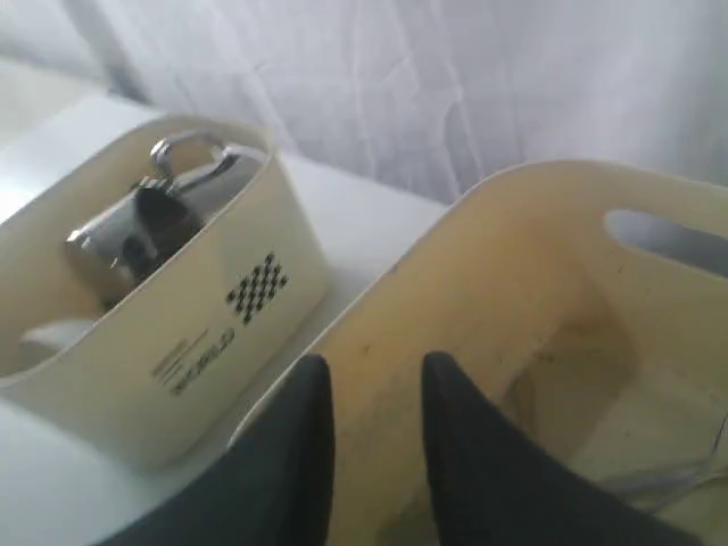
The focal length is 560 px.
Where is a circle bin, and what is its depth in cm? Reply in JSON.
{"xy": [172, 330], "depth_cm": 34.5}
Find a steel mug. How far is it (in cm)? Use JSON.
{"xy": [160, 215], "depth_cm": 39.7}
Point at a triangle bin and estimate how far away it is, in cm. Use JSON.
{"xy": [546, 261], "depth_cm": 34.3}
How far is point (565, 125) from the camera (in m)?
0.432
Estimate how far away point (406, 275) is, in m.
0.279
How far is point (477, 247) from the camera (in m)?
0.306
